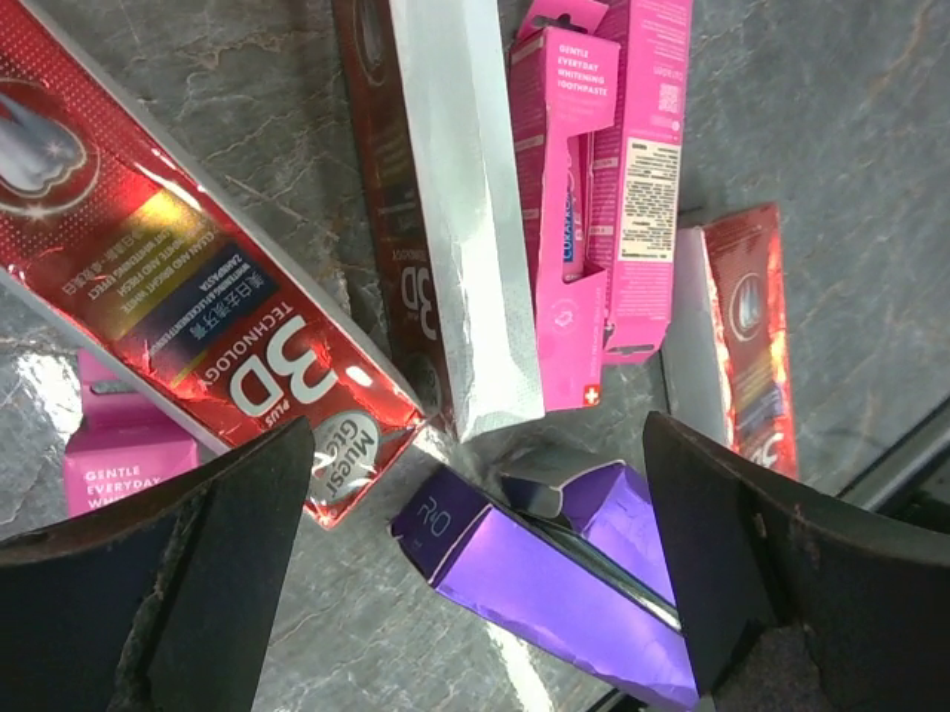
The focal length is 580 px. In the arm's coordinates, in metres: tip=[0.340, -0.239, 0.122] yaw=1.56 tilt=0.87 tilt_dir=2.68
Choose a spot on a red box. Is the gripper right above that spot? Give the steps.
Red box: at (210, 297)
Where the gripper would land: (387, 388)
Error right in the image ≈ -0.057 m
Error up in the image ≈ 0.034 m
Image right, in the arm's axes = (cos(yaw), sin(yaw)) = (cos(1.56), sin(1.56)) = (0.011, 1.000)
Image up, in the arm's axes = (-sin(yaw), cos(yaw)) = (-1.000, 0.011)
Move = error right · image right + error up · image up = -0.057 · (0.011, 1.000) + 0.034 · (-1.000, 0.011) = (-0.035, -0.057) m
Goal = tip + move = (0.340, -0.239) + (-0.035, -0.057) = (0.305, -0.296) m
Length of the move = √((-0.035)² + (-0.057)²) = 0.067 m
Lined up (within 0.02 m)? 0.067 ≥ 0.02, so no
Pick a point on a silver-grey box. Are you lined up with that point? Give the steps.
Silver-grey box: at (468, 223)
Where the gripper would land: (387, 388)
Error right in the image ≈ 0.022 m
Error up in the image ≈ 0.058 m
Image right, in the arm's axes = (cos(yaw), sin(yaw)) = (cos(1.56), sin(1.56)) = (0.011, 1.000)
Image up, in the arm's axes = (-sin(yaw), cos(yaw)) = (-1.000, 0.011)
Move = error right · image right + error up · image up = 0.022 · (0.011, 1.000) + 0.058 · (-1.000, 0.011) = (-0.058, 0.023) m
Goal = tip + move = (0.340, -0.239) + (-0.058, 0.023) = (0.282, -0.216) m
Length of the move = √((-0.058)² + 0.023²) = 0.062 m
Lined up (within 0.02 m)? 0.062 ≥ 0.02, so no
